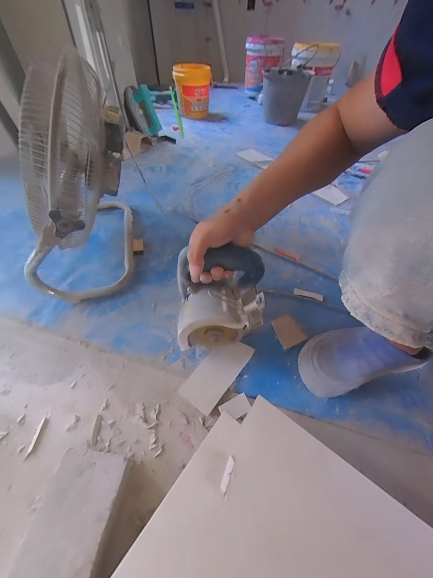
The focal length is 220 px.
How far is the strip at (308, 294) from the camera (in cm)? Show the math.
Opposite edges: (293, 291), (323, 299)
True size: about 8.0 cm
Size in pixels = sqrt((323 - 293)^2 + (299 - 291)^2) = 31 px
Depth = focal length * true size / size in pixels = 220 * 8.0 / 31 = 56.8 cm
